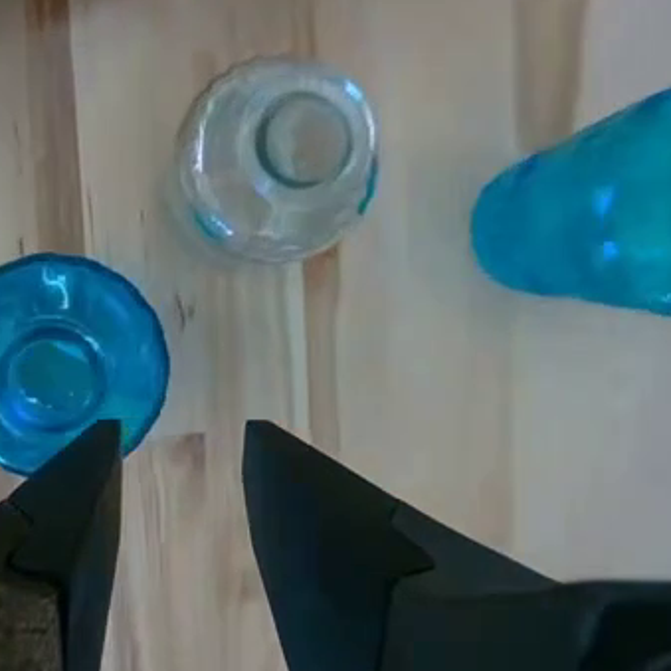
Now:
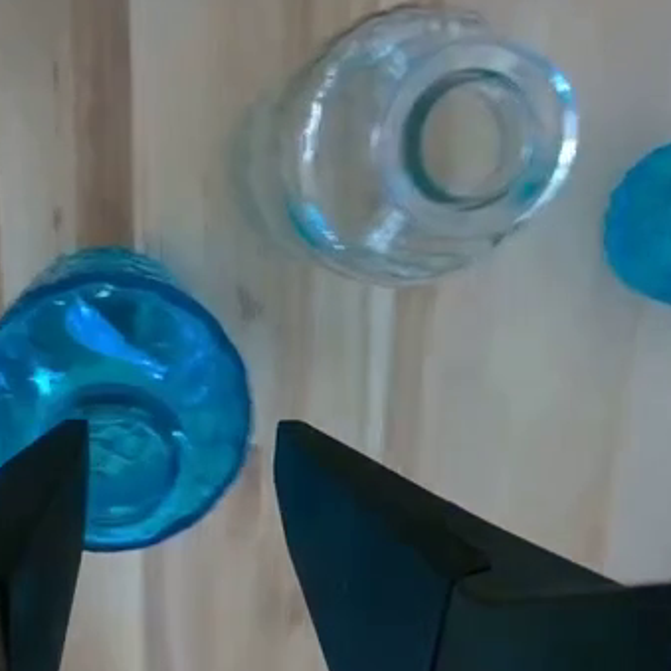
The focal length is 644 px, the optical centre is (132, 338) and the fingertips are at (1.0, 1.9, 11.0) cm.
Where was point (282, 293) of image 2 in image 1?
[211, 301]
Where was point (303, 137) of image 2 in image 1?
[194, 154]
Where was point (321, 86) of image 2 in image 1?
[203, 115]
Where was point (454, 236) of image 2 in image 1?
[307, 210]
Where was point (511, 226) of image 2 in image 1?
[354, 204]
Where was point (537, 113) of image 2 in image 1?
[345, 115]
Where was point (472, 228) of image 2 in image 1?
[317, 202]
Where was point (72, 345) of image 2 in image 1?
[23, 311]
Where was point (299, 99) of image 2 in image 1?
[189, 128]
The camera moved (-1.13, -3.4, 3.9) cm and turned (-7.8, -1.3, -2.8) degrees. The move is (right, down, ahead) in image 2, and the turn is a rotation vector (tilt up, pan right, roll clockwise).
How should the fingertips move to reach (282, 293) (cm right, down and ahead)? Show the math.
In image 1: (211, 301)
Lens distortion: small
With the camera's turn undone = (211, 301) rotated by (7.8, 1.3, 2.8) degrees = (231, 216)
Shift in y = 216 - 293 = -77 px
Pixels from centre = 216 - 338 = -122 px
Depth = (focal length · move down - pixels from centre · move ahead) / shift = (644 · (-3.4) - (-122) · 3.9) / (-77) = (-2189.6 - (-475.8)) / (-77) = -1713.8 / (-77) = 22.3 cm
Right of the camera = (x - centre x) · depth / focal length = (282 - 132) · 22.3 / 644 = 5.2 cm
Down from the camera = (y - centre y) · depth / focal length = (293 - 338) · 22.3 / 644 = -1.6 cm
From the fingertips = (right, down, depth) - fingertips = (5.2, -1.6, 22.3) - (1.0, 1.9, 11.0) = (4.2, -3.5, 11.3) cm
If I closed now, would that point be between the fingertips? no
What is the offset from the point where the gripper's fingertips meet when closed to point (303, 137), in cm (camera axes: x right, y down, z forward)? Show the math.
In image 1: (194, 154)
Lens distortion: small
With the camera's turn undone = (194, 154) rotated by (7.8, 1.3, 2.8) degrees = (224, 58)
Shift in x = 224 - 303 = -79 px
Pixels from centre = 224 - 132 = 92 px
Depth = (focal length · move right - pixels from centre · move ahead) / shift = (644 · (-1.13) - 92 · 3.9) / (-79) = (-727.72 - 358.8) / (-79) = -1086.52 / (-79) = 13.8 cm
Right of the camera = (x - centre x) · depth / focal length = (303 - 132) · 13.8 / 644 = 3.7 cm
Down from the camera = (y - centre y) · depth / focal length = (137 - 338) · 13.8 / 644 = -4.3 cm
From the fingertips = (right, down, depth) - fingertips = (3.7, -4.3, 13.8) - (1.0, 1.9, 11.0) = (2.7, -6.2, 2.8) cm
If I closed now, would that point be between the fingertips? no
